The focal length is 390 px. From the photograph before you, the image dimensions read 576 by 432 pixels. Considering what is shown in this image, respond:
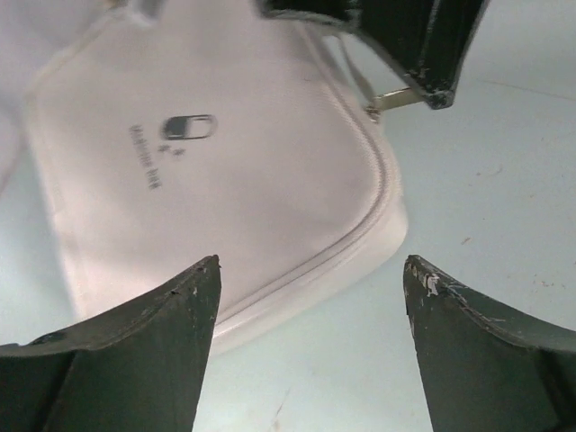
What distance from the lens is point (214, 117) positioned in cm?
25.3

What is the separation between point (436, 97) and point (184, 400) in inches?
7.22

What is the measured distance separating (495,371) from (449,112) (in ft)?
0.834

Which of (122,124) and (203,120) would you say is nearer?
(203,120)

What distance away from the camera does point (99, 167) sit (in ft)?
0.918

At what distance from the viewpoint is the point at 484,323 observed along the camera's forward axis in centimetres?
8.0

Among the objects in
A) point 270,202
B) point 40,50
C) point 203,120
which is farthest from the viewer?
point 40,50

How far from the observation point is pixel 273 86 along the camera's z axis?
9.48 inches

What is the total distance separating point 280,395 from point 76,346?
0.253 metres

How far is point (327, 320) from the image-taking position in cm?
29.0

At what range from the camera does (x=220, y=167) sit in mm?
244

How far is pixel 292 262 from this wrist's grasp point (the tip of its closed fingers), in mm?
64

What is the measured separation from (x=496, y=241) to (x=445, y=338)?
0.188 m

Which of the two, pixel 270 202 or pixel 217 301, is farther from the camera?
pixel 270 202

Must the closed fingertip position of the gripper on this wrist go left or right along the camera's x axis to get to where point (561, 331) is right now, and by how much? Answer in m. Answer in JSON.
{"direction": "right", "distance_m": 0.045}

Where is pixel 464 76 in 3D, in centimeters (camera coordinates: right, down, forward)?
(13.6, -10.8, 28.7)

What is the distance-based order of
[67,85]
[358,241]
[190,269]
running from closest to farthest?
[190,269]
[358,241]
[67,85]

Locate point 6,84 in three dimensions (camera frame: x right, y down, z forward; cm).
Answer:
(-28.2, -13.3, 40.7)

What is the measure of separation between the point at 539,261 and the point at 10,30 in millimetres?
504

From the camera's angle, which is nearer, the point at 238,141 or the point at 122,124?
the point at 238,141

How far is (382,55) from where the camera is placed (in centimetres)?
18.3

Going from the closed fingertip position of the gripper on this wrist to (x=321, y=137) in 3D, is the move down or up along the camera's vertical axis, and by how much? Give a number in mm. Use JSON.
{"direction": "up", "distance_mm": 64}

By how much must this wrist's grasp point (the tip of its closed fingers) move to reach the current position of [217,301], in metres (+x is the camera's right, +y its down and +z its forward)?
(-0.035, 0.013, -0.001)

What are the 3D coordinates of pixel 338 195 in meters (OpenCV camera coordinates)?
(0.028, -0.011, 0.210)

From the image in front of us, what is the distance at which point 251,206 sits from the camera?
23.0 centimetres

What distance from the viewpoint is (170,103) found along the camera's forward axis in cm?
26.8

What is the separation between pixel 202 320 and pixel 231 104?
0.529 feet
